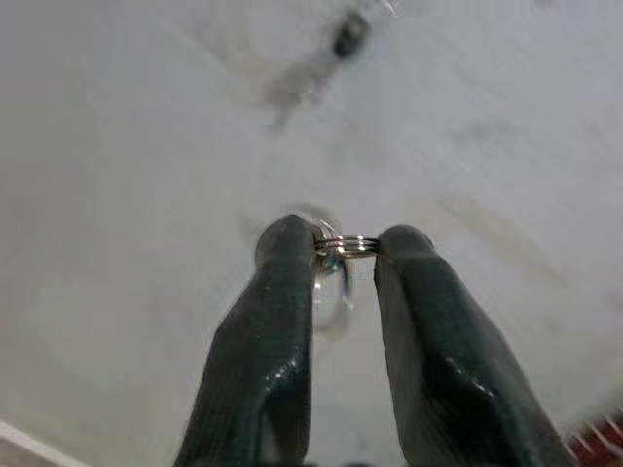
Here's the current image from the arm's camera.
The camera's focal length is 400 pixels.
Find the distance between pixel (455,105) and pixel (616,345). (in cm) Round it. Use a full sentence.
Pixel (455,105) and pixel (616,345) sit about 30 cm from each other.
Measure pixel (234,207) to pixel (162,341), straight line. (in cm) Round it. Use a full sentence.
A straight line from pixel (234,207) to pixel (162,341) would be 23 cm long.
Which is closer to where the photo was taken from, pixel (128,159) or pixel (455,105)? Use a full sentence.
Pixel (128,159) and pixel (455,105) differ in depth, and the closer of them is pixel (455,105).
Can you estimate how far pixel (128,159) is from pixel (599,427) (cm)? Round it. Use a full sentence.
Measured point to point, pixel (599,427) and pixel (128,159) are 58 cm apart.
